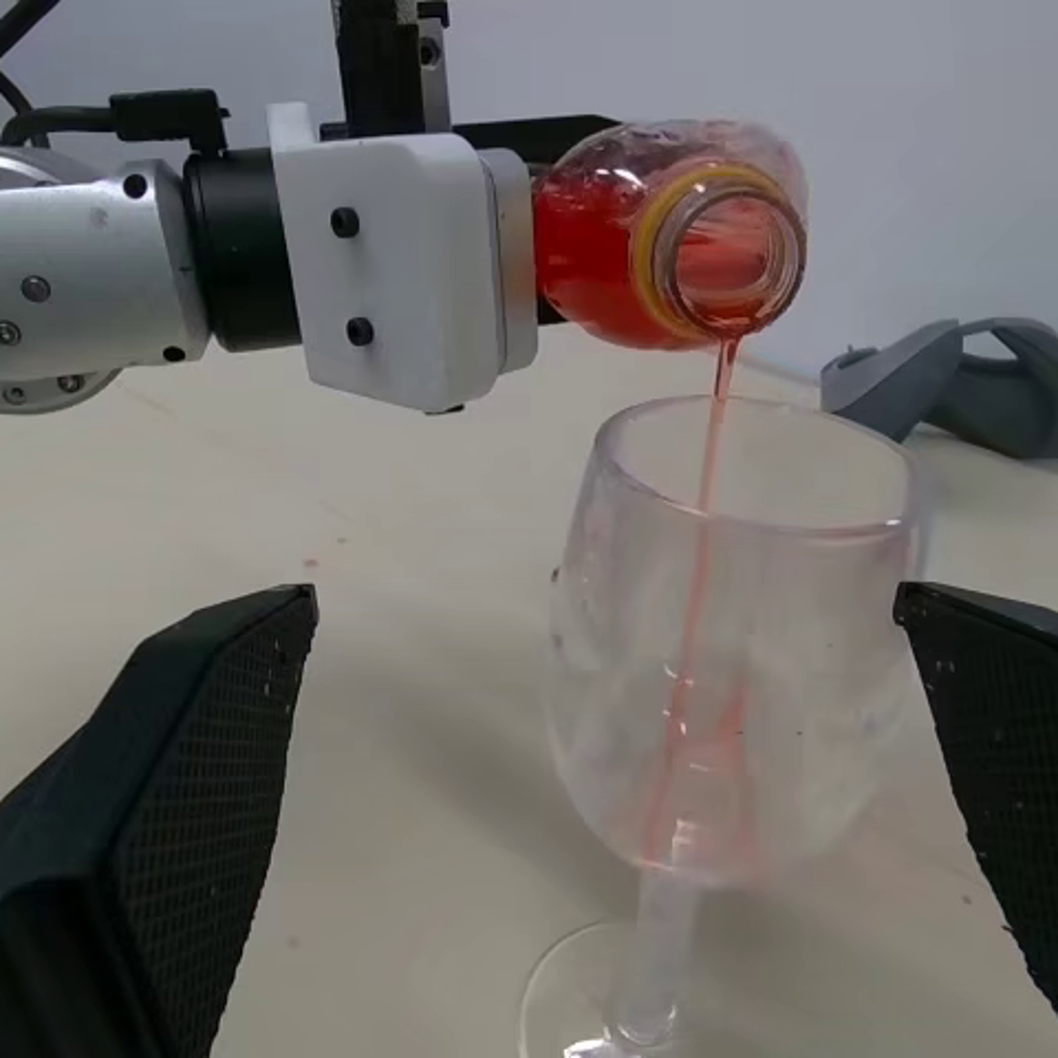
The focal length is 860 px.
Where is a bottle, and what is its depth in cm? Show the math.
Location: (671, 221)
Edges: (536, 235), (805, 235)
Apparent size = 805 - 536 = 269 px
Real size ≈ 4.8 cm
Distance = focal length * real size / apparent size = 860 * 4.8 / 269 = 15.3 cm
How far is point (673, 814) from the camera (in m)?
0.16
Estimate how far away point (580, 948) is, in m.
0.25
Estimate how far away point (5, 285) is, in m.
0.17
